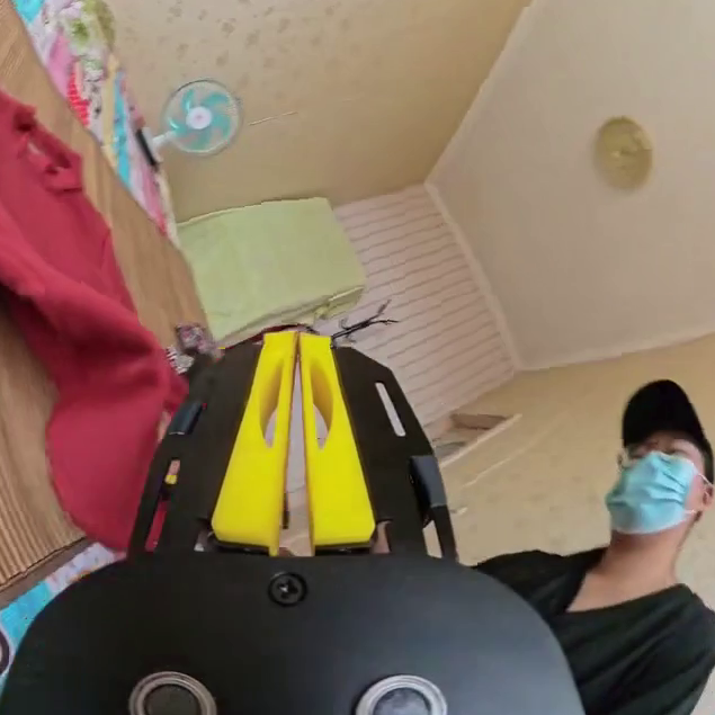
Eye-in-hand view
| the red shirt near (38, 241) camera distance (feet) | 1 |
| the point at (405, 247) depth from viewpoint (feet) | 12 |
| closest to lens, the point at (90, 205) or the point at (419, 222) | point at (90, 205) |
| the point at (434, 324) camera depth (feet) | 12 |
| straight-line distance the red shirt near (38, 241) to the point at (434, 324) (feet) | 12 |
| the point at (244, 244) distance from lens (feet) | 8 |
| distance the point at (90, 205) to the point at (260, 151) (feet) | 6 |
